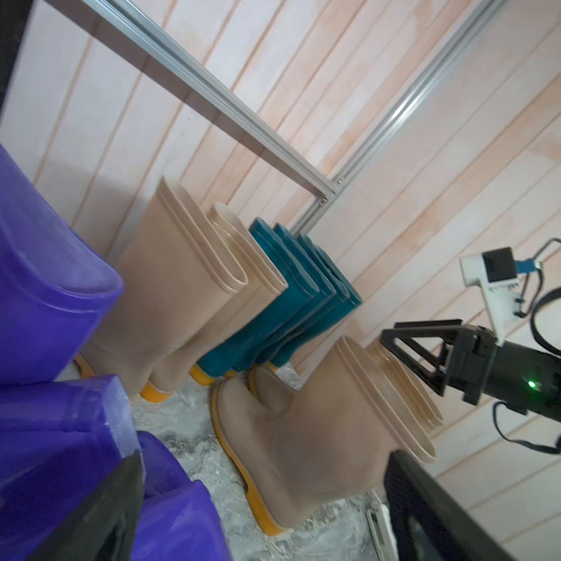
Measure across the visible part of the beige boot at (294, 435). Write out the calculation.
Actual size: about 25.9 cm
Edge pixels: (236, 464), (394, 388)
Size in the image = sqrt((394 - 236)^2 + (464 - 388)^2) = 175 px
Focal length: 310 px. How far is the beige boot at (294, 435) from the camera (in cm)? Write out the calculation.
Depth = focal length * actual size / size in the image = 310 * 25.9 / 175 = 45.9 cm
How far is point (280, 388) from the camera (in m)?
0.617
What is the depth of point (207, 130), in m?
0.535
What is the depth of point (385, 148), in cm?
79.5
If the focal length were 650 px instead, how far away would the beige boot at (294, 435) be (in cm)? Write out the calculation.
Depth = focal length * actual size / size in the image = 650 * 25.9 / 175 = 96.2 cm
